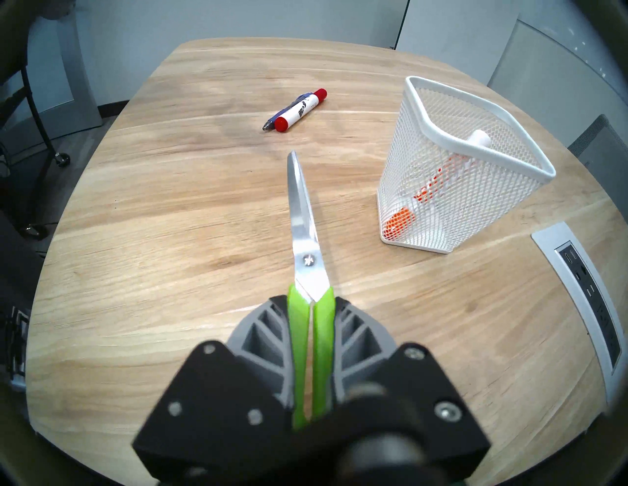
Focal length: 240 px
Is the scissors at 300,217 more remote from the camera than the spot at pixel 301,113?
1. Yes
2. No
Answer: 2. No
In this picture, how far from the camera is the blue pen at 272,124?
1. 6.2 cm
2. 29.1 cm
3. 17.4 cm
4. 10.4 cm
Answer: 2. 29.1 cm
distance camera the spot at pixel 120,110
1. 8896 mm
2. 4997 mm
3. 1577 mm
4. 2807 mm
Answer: 3. 1577 mm
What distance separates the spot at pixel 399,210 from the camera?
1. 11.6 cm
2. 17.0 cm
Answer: 2. 17.0 cm
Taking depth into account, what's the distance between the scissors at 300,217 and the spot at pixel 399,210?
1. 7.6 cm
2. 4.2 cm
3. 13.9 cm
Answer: 1. 7.6 cm
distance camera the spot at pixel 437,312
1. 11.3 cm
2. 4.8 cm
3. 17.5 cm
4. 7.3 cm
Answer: 3. 17.5 cm
